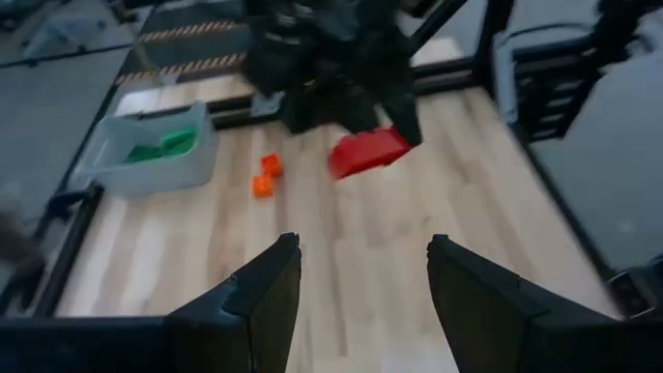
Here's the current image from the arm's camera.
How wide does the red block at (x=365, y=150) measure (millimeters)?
Around 28 mm
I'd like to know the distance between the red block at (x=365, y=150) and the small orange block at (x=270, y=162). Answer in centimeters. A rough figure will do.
Around 34 cm
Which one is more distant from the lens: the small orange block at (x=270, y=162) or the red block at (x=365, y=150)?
The small orange block
